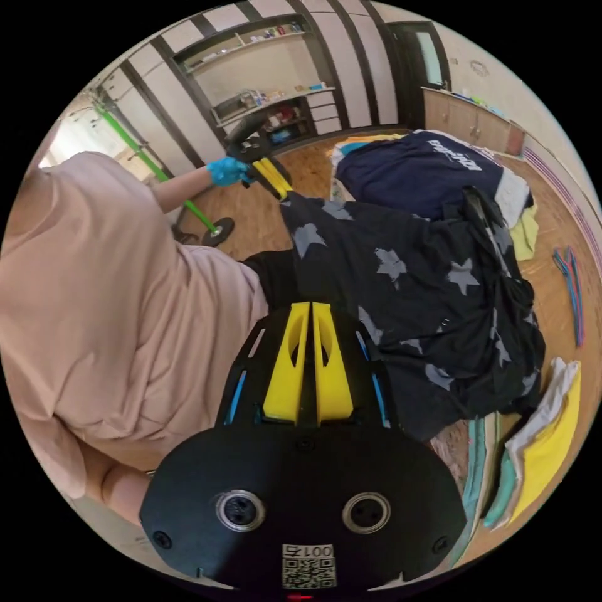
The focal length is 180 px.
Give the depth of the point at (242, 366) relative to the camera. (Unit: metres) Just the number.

0.074

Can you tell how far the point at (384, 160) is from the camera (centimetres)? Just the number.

41.9

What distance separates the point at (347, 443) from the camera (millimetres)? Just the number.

44

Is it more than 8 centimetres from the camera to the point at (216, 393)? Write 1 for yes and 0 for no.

1

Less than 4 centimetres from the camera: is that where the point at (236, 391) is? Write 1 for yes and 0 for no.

0

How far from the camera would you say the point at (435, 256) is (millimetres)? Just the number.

272

